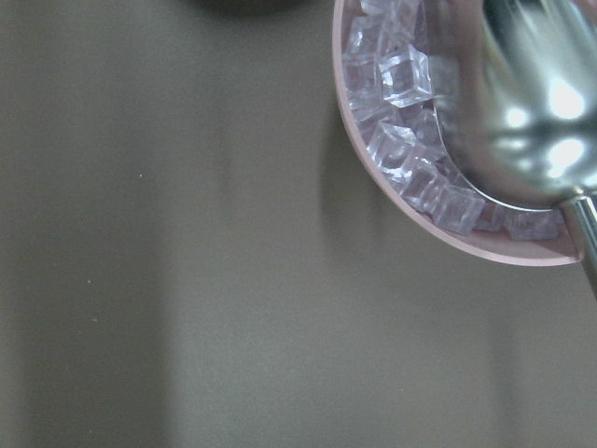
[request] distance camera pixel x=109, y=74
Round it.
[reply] about 27 cm
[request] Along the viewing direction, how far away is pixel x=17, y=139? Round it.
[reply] about 27 cm
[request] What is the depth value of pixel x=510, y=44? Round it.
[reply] about 20 cm
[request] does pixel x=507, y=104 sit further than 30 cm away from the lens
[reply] no
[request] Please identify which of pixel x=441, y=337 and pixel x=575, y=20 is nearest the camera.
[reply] pixel x=575, y=20
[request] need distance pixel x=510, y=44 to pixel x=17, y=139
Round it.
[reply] about 28 cm
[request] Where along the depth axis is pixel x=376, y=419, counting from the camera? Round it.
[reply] about 30 cm
